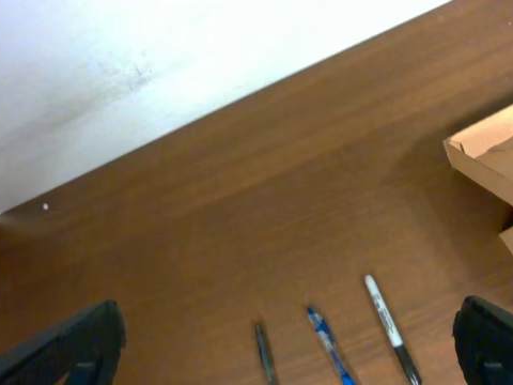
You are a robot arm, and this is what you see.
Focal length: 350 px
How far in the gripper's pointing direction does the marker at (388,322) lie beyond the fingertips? 0.233 m
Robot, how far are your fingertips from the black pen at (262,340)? 0.385 m
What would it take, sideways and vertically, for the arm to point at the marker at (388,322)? 0.115 m right; 0.249 m down
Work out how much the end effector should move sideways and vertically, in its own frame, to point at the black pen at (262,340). 0.039 m left; 0.294 m down
